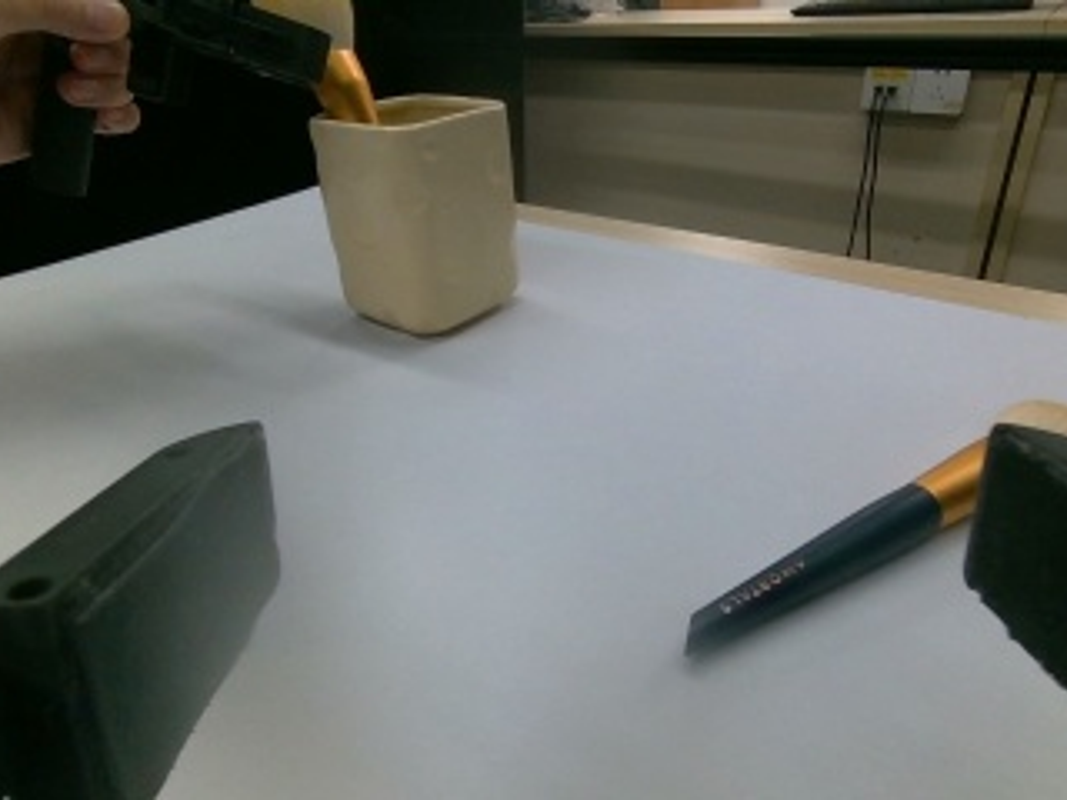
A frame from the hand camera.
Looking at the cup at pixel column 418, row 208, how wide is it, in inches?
3.8 inches.

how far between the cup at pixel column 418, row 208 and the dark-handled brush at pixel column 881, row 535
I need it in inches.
9.7 inches.

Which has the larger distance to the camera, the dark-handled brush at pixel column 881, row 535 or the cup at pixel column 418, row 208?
The cup.

